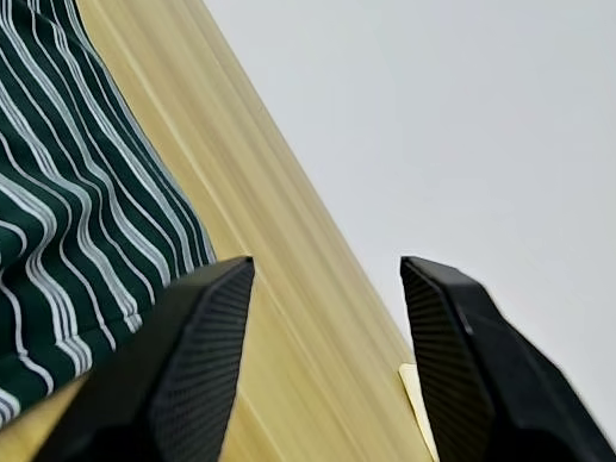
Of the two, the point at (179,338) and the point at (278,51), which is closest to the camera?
The point at (179,338).
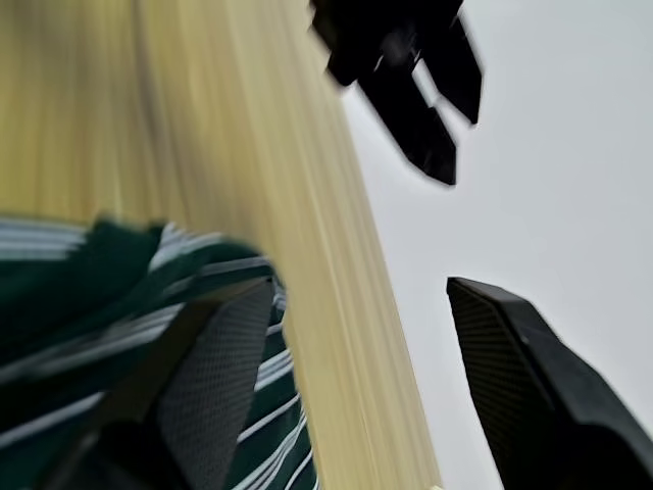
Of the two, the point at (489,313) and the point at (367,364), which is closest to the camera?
The point at (489,313).
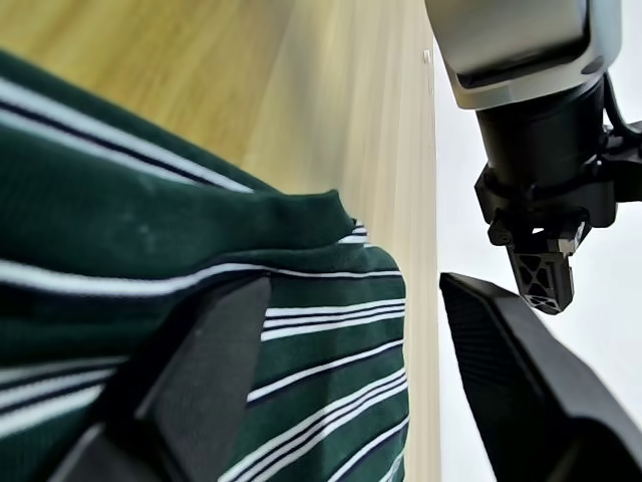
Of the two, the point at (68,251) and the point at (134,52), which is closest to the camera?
The point at (68,251).
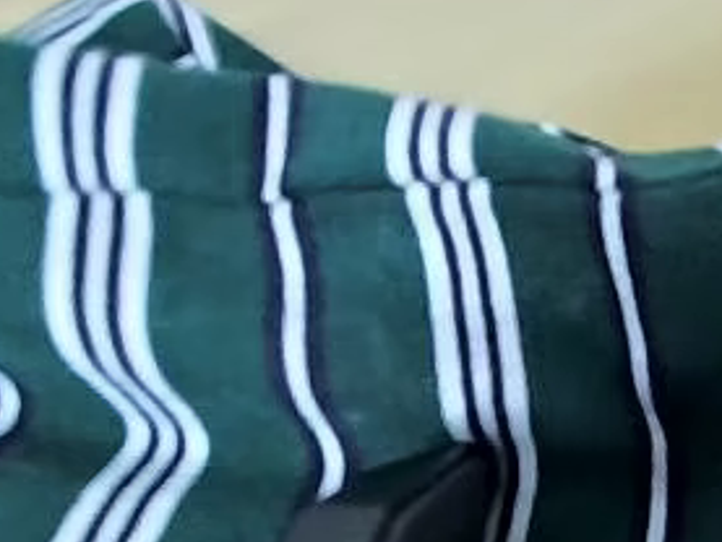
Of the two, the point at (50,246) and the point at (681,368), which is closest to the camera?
The point at (681,368).
